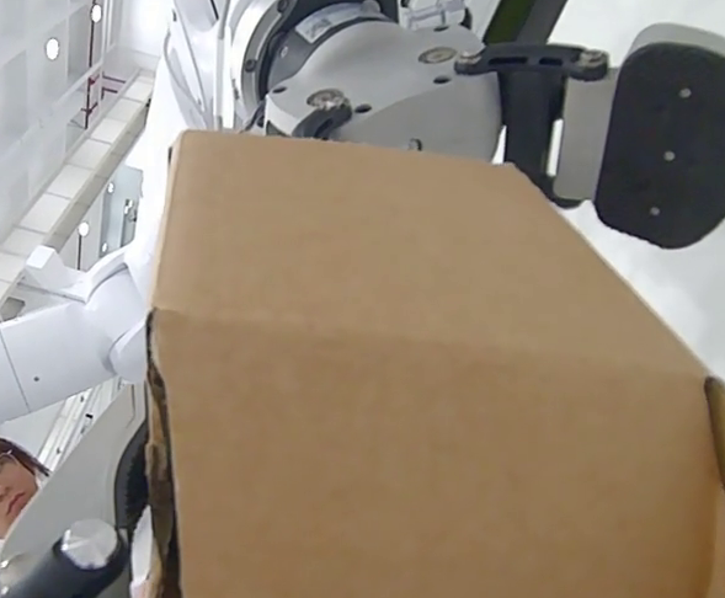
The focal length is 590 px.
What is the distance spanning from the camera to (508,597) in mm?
77

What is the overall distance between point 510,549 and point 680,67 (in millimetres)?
142

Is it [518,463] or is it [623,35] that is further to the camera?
[623,35]

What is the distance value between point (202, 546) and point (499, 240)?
2.83 inches

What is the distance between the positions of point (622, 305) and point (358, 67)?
0.15m

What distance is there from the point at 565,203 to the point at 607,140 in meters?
0.03

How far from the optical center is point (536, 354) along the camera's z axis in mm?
85

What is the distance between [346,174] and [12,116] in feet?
20.30

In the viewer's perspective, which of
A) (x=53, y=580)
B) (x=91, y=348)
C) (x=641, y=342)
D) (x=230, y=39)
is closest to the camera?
(x=53, y=580)

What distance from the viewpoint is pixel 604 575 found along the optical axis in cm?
8.0

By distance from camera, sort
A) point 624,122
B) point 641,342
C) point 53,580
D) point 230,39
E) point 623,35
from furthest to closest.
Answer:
1. point 623,35
2. point 230,39
3. point 624,122
4. point 641,342
5. point 53,580

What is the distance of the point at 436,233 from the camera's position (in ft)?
0.36

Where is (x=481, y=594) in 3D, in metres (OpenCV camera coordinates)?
(0.015, 0.037, 0.076)

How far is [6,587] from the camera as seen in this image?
6.4 centimetres

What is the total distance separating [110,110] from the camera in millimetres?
6029

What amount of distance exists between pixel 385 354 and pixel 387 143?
0.14 meters

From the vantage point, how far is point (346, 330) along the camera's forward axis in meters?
0.08

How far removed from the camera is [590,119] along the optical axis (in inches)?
7.58

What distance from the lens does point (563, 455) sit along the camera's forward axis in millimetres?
83

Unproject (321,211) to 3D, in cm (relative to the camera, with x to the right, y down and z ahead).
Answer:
(-0.8, -1.6, 10.8)

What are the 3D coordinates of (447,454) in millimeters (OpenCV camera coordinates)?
(11, 20, 80)

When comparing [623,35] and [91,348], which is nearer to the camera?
[623,35]

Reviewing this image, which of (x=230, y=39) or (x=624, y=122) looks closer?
(x=624, y=122)
